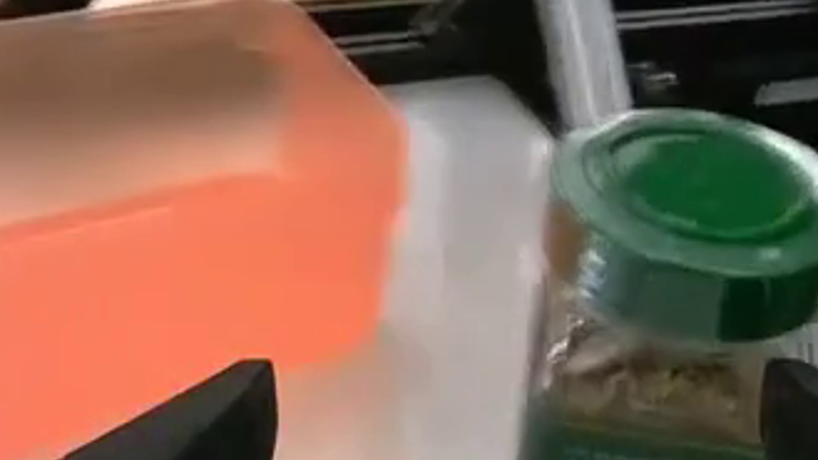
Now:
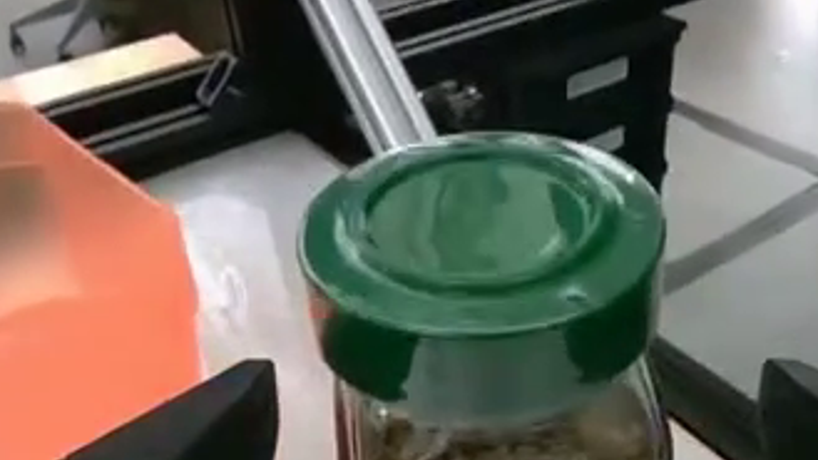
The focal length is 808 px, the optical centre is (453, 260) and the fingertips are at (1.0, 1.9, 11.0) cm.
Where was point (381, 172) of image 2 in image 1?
[628, 124]
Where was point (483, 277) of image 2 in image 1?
[694, 225]
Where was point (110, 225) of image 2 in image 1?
[332, 121]
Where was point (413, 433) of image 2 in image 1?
[595, 340]
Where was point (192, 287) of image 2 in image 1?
[399, 191]
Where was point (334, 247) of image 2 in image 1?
[582, 170]
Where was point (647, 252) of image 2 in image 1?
out of view
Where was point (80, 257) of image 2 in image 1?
[294, 144]
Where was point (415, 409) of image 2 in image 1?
[611, 315]
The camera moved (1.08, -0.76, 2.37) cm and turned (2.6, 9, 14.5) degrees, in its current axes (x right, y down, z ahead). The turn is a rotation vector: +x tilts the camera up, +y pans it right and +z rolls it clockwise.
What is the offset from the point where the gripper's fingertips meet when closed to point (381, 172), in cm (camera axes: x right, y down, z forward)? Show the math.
In image 1: (628, 124)
Lens distortion: small
Corrected for the turn = (628, 124) rotated by (-2.6, -9, -14.5) degrees = (465, 141)
Shift in x = 465 - 381 = 84 px
Pixels from centre = 465 - 453 = 12 px
Depth = (focal length * move right - pixels from centre * move ahead) / shift = (808 * 1.08 - 12 * 2.37) / 84 = (872.64 - 28.44) / 84 = 844.2 / 84 = 10.1 cm
Right of the camera = (x - centre x) * depth / focal length = (381 - 453) * 10.1 / 808 = -0.9 cm
Down from the camera = (y - centre y) * depth / focal length = (172 - 260) * 10.1 / 808 = -1.1 cm
From the fingertips = (right, down, depth) - fingertips = (-0.9, -1.1, 10.1) - (1.0, 1.9, 11.0) = (-1.9, -3.0, -0.9) cm
Would closing now pinch that exact spot? no
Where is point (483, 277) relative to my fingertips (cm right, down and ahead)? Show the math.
In image 1: (694, 225)
Lens distortion: small
Corrected for the turn = (694, 225) rotated by (-2.6, -9, -14.5) degrees = (551, 220)
Shift in x = 551 - 483 = 68 px
Pixels from centre = 551 - 453 = 98 px
Depth = (focal length * move right - pixels from centre * move ahead) / shift = (808 * 1.08 - 98 * 2.37) / 68 = (872.64 - 232.26) / 68 = 640.38 / 68 = 9.4 cm
Right of the camera = (x - centre x) * depth / focal length = (483 - 453) * 9.4 / 808 = 0.3 cm
Down from the camera = (y - centre y) * depth / focal length = (277 - 260) * 9.4 / 808 = 0.2 cm
From the fingertips = (right, down, depth) - fingertips = (0.3, 0.2, 9.4) - (1.0, 1.9, 11.0) = (-0.7, -1.7, -1.6) cm
Would closing now pinch that exact spot? no
